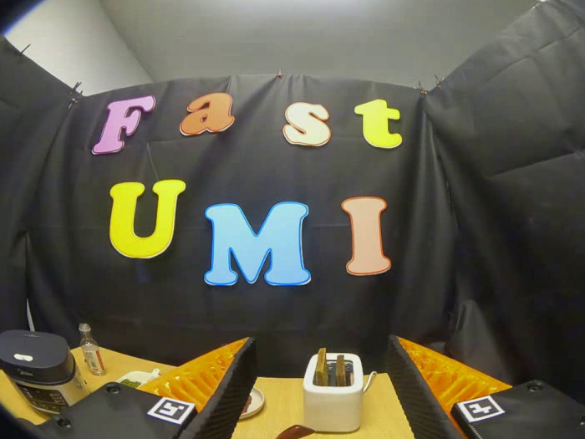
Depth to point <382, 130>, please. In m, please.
About 1.02 metres
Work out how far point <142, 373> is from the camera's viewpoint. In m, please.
About 0.62 metres
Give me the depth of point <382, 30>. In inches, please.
About 65 inches
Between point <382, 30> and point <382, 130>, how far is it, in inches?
About 63 inches
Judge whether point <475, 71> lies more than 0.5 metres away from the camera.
Yes
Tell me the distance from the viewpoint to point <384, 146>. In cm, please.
About 100 centimetres
